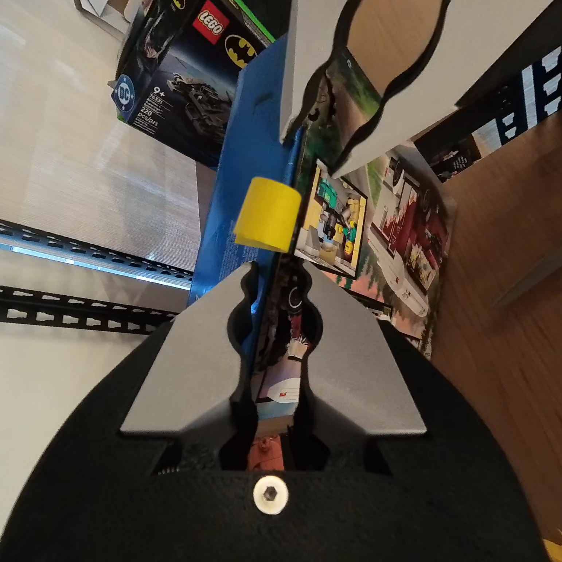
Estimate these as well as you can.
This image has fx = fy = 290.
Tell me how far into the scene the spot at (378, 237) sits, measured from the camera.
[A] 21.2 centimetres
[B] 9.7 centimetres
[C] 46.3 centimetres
A
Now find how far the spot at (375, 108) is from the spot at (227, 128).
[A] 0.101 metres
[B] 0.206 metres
A
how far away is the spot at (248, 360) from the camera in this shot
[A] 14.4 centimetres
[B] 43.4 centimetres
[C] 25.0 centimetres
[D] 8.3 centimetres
A
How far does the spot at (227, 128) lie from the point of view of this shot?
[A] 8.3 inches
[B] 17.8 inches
A
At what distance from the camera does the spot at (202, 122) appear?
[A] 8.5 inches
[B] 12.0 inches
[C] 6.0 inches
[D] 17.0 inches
D
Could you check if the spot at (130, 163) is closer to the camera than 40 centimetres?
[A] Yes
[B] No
B
